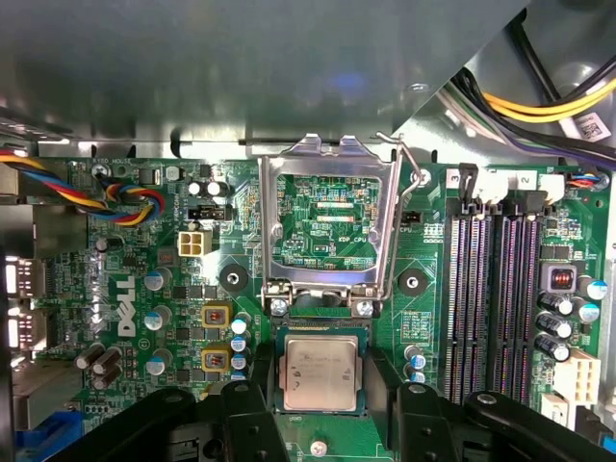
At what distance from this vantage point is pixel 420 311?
0.526 ft

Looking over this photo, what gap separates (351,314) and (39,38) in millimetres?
133

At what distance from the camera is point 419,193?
0.157 metres

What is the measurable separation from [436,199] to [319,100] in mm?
77

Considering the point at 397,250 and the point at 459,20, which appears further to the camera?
the point at 397,250

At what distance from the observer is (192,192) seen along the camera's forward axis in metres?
0.147

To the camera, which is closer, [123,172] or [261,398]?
[261,398]

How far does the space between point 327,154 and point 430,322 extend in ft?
0.279

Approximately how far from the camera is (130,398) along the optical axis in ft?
0.545

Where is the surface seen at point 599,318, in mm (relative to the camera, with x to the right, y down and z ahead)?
(123, 34, 158)

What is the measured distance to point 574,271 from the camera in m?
0.151

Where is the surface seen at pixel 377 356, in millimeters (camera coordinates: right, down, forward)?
(28, 46, 147)

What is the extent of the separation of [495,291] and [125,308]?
15.6 centimetres

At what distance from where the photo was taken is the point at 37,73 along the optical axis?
0.082 meters

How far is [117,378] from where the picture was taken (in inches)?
6.52

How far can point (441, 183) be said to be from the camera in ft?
0.512

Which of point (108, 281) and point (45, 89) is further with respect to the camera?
point (108, 281)

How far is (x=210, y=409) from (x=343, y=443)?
0.084 metres

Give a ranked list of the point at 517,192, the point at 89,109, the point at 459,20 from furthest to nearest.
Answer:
1. the point at 517,192
2. the point at 89,109
3. the point at 459,20

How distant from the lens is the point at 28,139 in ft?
0.520

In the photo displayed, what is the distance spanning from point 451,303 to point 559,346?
43mm

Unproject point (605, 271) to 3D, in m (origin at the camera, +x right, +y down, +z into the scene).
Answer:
(0.132, 0.015, 0.167)

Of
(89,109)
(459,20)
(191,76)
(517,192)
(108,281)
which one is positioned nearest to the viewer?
(459,20)
